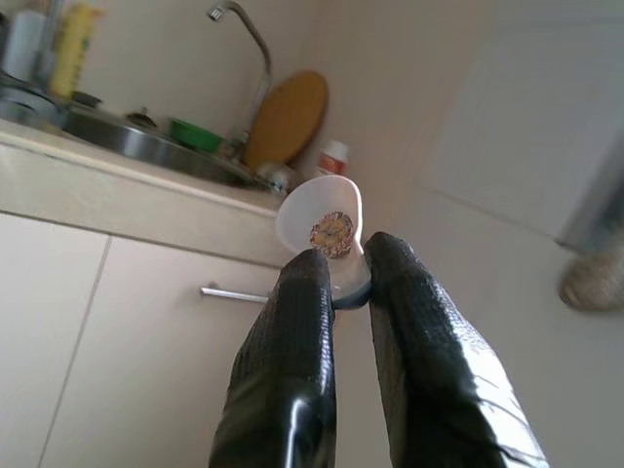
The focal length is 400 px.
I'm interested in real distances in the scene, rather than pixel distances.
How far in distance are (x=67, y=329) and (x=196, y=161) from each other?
0.495 meters

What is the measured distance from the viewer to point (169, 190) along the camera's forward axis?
0.508 metres

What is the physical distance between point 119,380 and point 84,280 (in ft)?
0.563

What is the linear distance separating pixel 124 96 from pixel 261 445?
41.11 inches

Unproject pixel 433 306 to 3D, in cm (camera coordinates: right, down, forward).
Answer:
(2.0, 1.3, 6.6)

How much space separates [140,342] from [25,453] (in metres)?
0.216

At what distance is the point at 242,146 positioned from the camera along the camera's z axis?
1.032 m

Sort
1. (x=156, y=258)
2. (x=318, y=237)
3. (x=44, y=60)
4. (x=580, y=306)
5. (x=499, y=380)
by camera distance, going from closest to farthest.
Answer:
(x=499, y=380) → (x=318, y=237) → (x=580, y=306) → (x=156, y=258) → (x=44, y=60)

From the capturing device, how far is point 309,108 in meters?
0.919

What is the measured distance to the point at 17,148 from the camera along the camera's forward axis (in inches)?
16.35

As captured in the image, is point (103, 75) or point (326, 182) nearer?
point (326, 182)

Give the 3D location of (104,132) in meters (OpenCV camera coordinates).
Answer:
(-0.446, -0.210, 0.846)

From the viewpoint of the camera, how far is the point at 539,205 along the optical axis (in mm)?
473

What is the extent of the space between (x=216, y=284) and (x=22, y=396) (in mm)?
286

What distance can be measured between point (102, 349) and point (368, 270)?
0.567 meters

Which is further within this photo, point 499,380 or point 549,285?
point 549,285

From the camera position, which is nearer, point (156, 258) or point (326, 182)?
point (326, 182)

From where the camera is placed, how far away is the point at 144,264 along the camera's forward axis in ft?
1.728

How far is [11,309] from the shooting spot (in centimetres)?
47.5

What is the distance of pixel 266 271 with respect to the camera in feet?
2.005

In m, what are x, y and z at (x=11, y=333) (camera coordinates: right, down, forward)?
(-0.371, 0.129, 0.486)

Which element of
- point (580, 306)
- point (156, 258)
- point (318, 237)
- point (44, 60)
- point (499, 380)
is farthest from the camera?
point (44, 60)

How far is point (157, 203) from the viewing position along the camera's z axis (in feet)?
1.663
